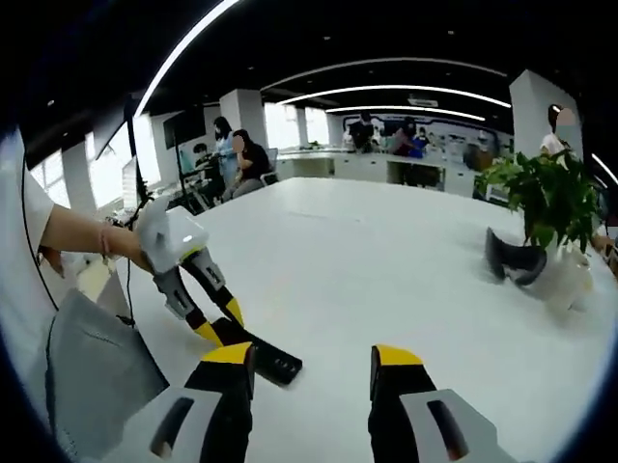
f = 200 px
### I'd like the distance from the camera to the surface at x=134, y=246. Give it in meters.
0.186 m

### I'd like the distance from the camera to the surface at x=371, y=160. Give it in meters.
2.364 m

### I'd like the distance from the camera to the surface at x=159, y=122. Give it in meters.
2.552 m

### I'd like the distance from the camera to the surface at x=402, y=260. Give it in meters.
0.396 m

